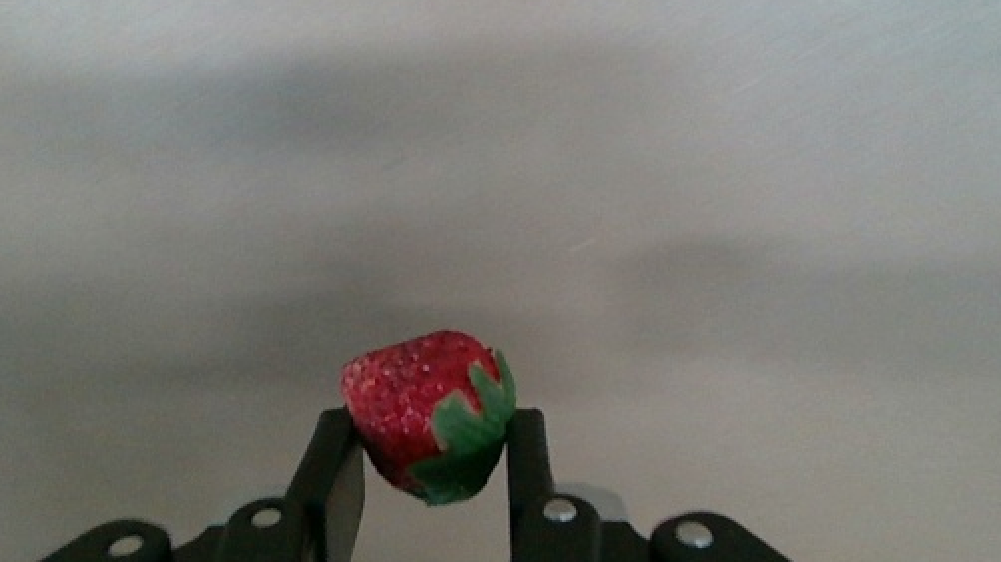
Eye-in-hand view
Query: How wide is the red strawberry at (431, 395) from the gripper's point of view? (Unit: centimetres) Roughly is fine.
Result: about 3 cm
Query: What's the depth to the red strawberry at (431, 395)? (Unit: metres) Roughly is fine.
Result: about 0.14 m
